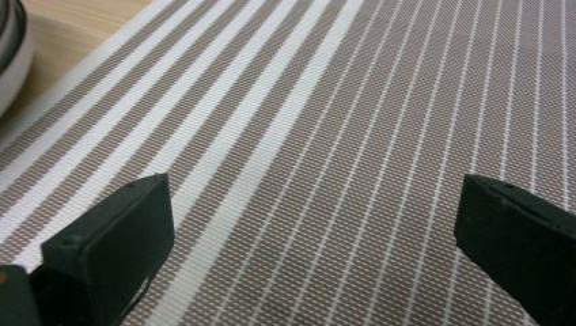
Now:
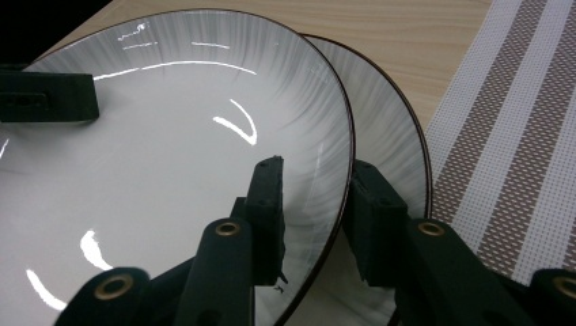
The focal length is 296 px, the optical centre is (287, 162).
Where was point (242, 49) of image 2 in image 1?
out of view
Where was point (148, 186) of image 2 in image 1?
out of view
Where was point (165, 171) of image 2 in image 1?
out of view
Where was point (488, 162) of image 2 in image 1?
[114, 73]
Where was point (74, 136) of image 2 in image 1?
out of view
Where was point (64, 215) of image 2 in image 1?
out of view
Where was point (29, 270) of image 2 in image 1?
out of view
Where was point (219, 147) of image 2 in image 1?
out of view
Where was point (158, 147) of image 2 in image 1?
out of view
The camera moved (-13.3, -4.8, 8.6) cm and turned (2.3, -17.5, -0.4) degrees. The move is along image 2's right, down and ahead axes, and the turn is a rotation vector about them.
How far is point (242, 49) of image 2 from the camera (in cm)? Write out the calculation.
Same point in image 1: out of view, so can't triangulate
Depth by eye ~ 16.5 cm
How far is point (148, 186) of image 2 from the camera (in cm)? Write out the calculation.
Same point in image 1: out of view, so can't triangulate
Depth by eye ~ 16.0 cm
